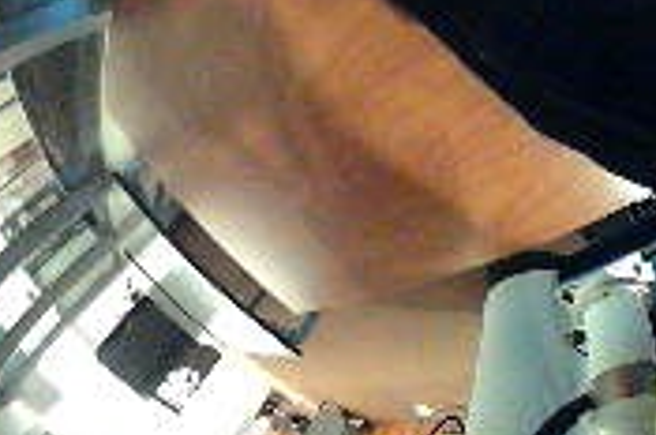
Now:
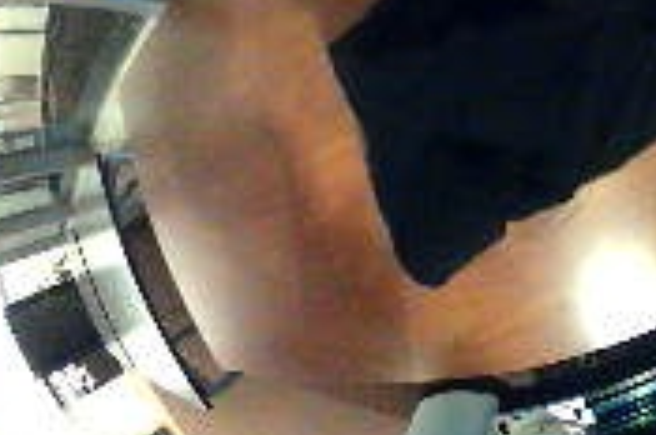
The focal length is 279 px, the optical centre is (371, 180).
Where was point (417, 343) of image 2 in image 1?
[463, 231]
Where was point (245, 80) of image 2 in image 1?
[215, 38]
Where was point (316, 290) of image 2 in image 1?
[356, 209]
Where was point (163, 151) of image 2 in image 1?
[171, 141]
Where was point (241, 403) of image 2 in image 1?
[329, 339]
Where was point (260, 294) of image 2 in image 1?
[307, 231]
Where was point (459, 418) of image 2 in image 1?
[526, 298]
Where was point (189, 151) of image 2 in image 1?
[193, 128]
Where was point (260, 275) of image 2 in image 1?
[301, 214]
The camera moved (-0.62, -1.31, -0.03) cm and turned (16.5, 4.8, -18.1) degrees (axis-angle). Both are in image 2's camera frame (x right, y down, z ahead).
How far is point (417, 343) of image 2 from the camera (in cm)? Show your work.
Match in image 1: (463, 231)
Lens distortion: too large to triangulate
Estimated depth ≈ 26.1 cm
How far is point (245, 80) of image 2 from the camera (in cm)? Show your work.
Match in image 1: (215, 38)
Lens distortion: too large to triangulate
Estimated depth ≈ 29.0 cm
